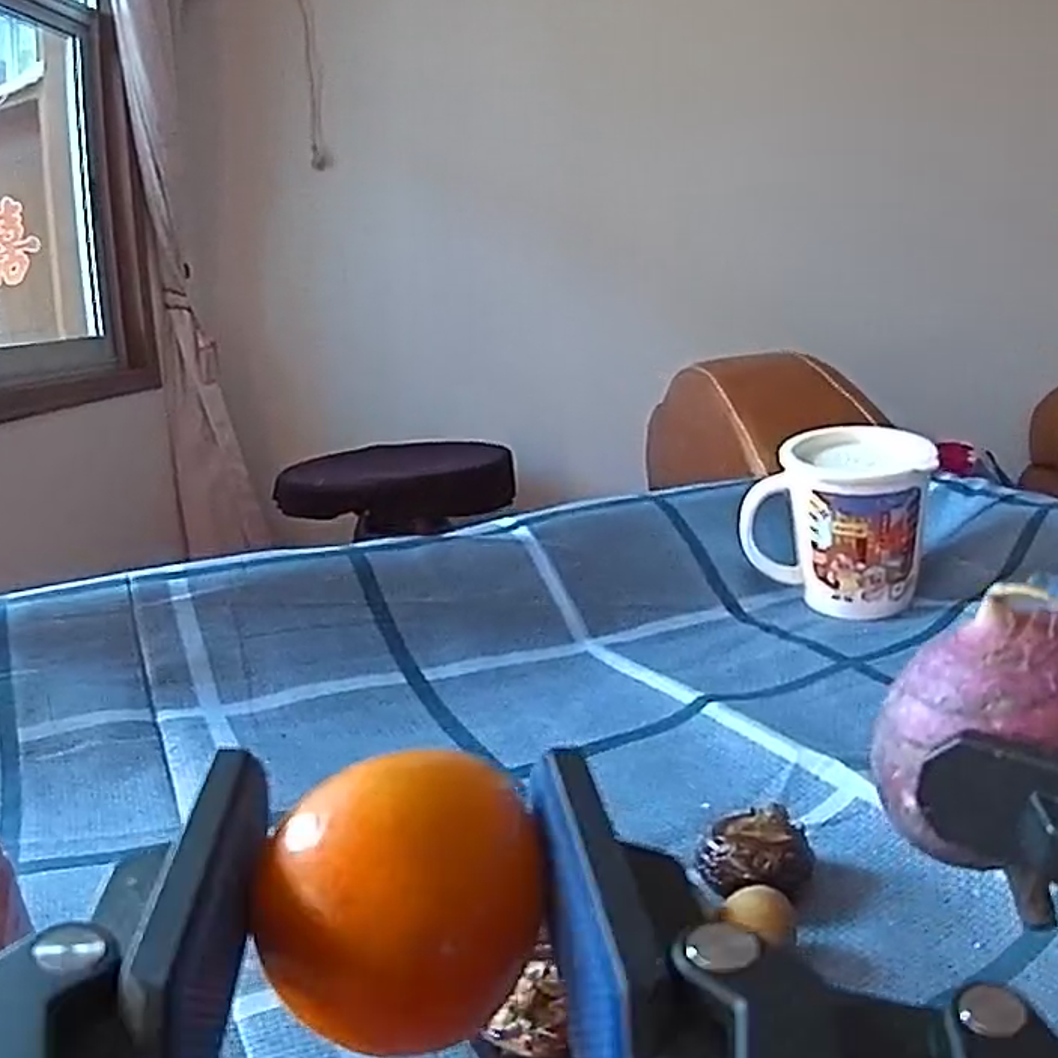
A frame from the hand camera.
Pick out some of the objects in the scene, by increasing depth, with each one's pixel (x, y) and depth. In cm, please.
round tan longan: [763, 911], 23.0 cm
dried brown mushroom: [762, 845], 26.7 cm
white printed mug: [857, 492], 47.0 cm
brown leather sofa: [730, 417], 146.5 cm
dark round stool: [429, 486], 218.0 cm

